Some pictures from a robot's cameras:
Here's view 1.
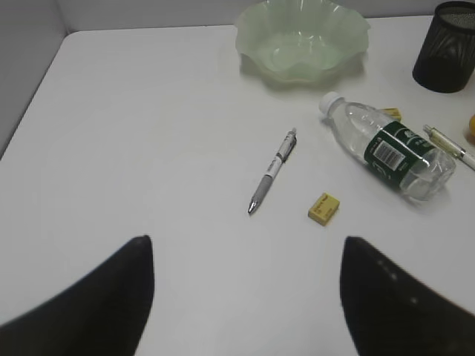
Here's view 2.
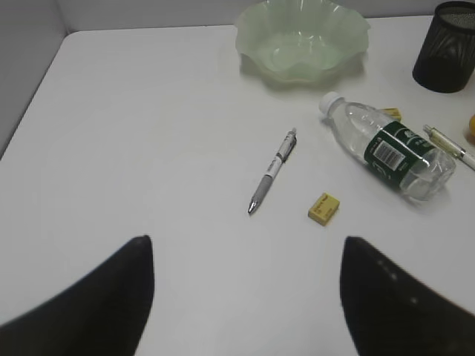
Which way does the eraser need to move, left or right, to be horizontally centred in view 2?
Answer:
left
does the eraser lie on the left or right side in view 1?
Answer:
right
